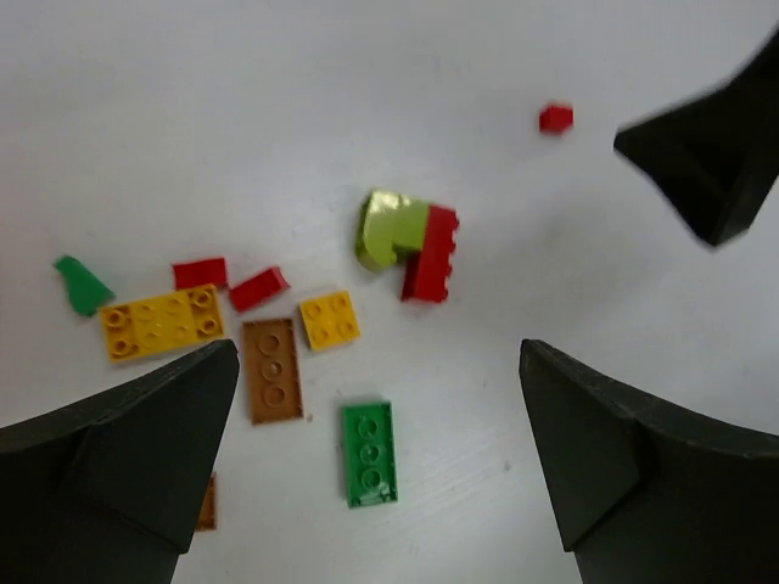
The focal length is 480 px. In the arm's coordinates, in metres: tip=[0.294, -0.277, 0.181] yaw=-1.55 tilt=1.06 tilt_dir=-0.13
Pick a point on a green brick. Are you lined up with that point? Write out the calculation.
Green brick: at (369, 444)
Where the gripper would land if lowered vertically: (319, 361)
Error right in the picture ~ 0.031 m
Error up in the picture ~ -0.053 m
Picture right, in the arm's axes = (cos(yaw), sin(yaw)) = (cos(-1.55), sin(-1.55)) = (0.021, -1.000)
Picture up, in the arm's axes = (-sin(yaw), cos(yaw)) = (1.000, 0.021)
Move = error right * picture right + error up * picture up = 0.031 * (0.021, -1.000) + (-0.053) * (1.000, 0.021) = (-0.052, -0.032) m
Goal = tip + move = (0.294, -0.277) + (-0.052, -0.032) = (0.242, -0.309) m
Length of the move = sqrt((-0.052)**2 + (-0.032)**2) = 0.061 m
Lined up (within 0.02 m)? 0.061 >= 0.02, so no
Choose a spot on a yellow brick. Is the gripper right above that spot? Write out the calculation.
Yellow brick: at (329, 315)
Where the gripper would land if lowered vertically: (319, 361)
Error right in the picture ~ 0.004 m
Error up in the picture ~ 0.028 m
Picture right, in the arm's axes = (cos(yaw), sin(yaw)) = (cos(-1.55), sin(-1.55)) = (0.021, -1.000)
Picture up, in the arm's axes = (-sin(yaw), cos(yaw)) = (1.000, 0.021)
Move = error right * picture right + error up * picture up = 0.004 * (0.021, -1.000) + 0.028 * (1.000, 0.021) = (0.028, -0.003) m
Goal = tip + move = (0.294, -0.277) + (0.028, -0.003) = (0.322, -0.280) m
Length of the move = sqrt(0.028**2 + (-0.003)**2) = 0.028 m
Lined up (within 0.02 m)? 0.028 >= 0.02, so no
